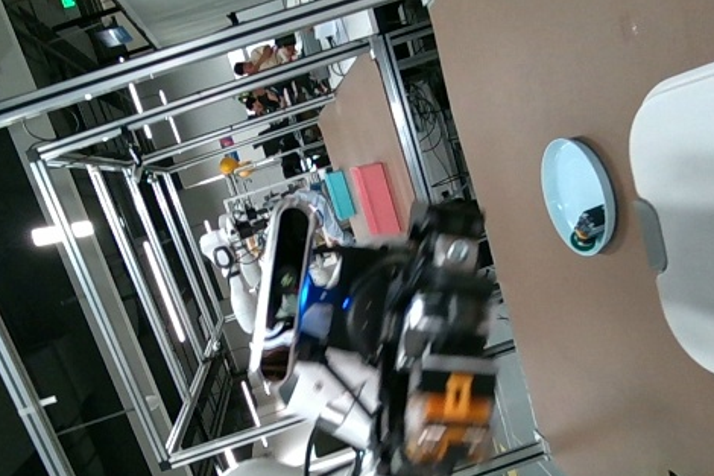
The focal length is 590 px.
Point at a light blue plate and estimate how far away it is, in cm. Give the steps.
Location: (576, 183)
Edge pixels: (559, 139), (597, 253)
Span in the image = sqrt((597 - 559)^2 + (253 - 139)^2) = 120 px
Physical span ≈ 17.9 cm
Depth = focal length * physical span / span in the image = 590 * 17.9 / 120 = 88.0 cm
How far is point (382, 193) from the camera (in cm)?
273.0
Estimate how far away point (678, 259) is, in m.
0.455
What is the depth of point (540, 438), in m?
1.498
